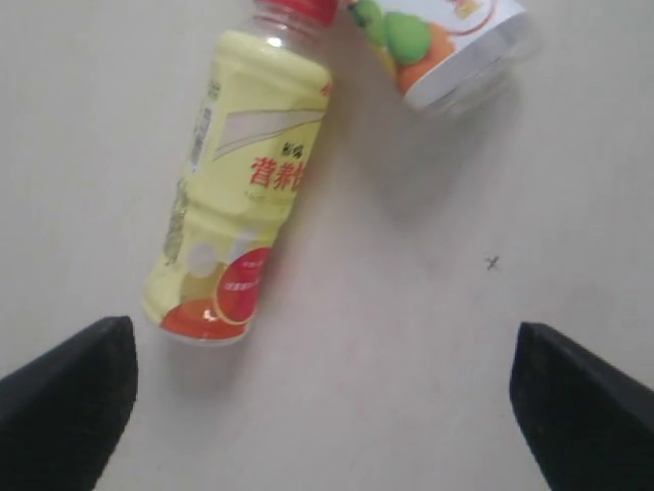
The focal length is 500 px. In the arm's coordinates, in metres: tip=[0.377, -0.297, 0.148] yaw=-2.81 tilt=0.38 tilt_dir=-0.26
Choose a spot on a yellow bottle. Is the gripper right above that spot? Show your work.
Yellow bottle: at (240, 195)
Going straight down, the gripper lands at: (425, 237)
Error right in the picture ≈ -0.085 m
Error up in the picture ≈ 0.025 m
Picture right, in the arm's axes = (cos(yaw), sin(yaw)) = (cos(-2.81), sin(-2.81)) = (-0.946, -0.326)
Picture up, in the arm's axes = (-sin(yaw), cos(yaw)) = (0.326, -0.946)
Move = error right * picture right + error up * picture up = -0.085 * (-0.946, -0.326) + 0.025 * (0.326, -0.946) = (0.089, 0.004) m
New position = tip + move = (0.377, -0.297) + (0.089, 0.004) = (0.466, -0.293) m
Distance to move = sqrt(0.089^2 + 0.004^2) = 0.089 m
Lined up (within 0.02 m)? 0.089 >= 0.02, so no
